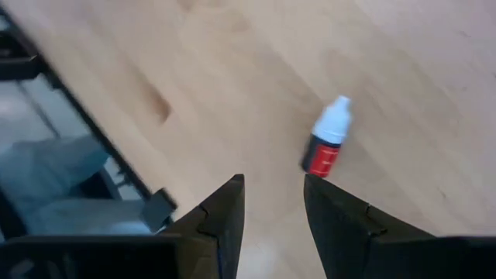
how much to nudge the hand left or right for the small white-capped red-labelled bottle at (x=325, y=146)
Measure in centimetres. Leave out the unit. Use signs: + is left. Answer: -3.3
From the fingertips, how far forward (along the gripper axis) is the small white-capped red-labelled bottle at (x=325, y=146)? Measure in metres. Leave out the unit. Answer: 0.036
